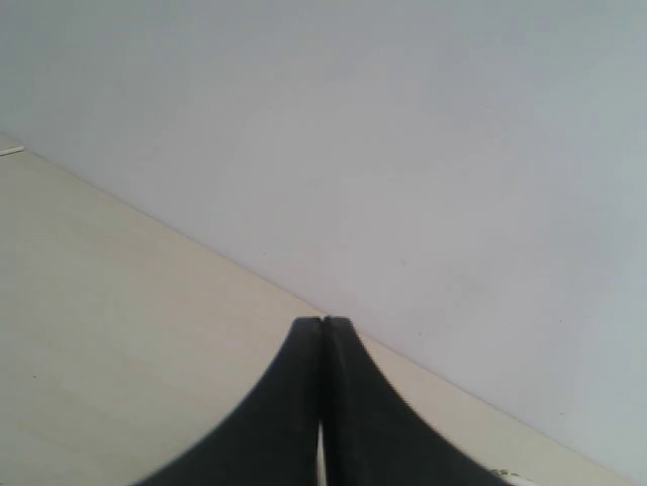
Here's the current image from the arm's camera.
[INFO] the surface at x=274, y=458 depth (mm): 63
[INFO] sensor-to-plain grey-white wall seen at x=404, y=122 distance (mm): 578
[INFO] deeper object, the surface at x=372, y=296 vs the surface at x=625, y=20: surface at x=372, y=296
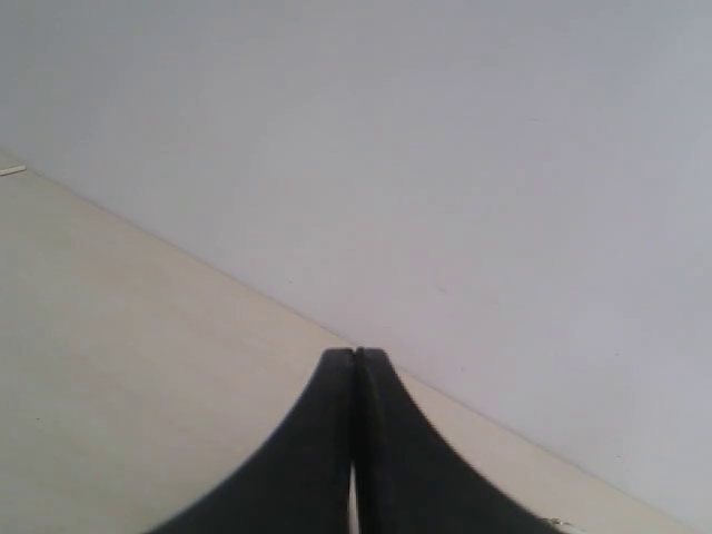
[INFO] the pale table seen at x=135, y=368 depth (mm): 452
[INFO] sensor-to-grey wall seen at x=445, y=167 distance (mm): 591
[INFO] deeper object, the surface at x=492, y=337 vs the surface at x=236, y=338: surface at x=492, y=337
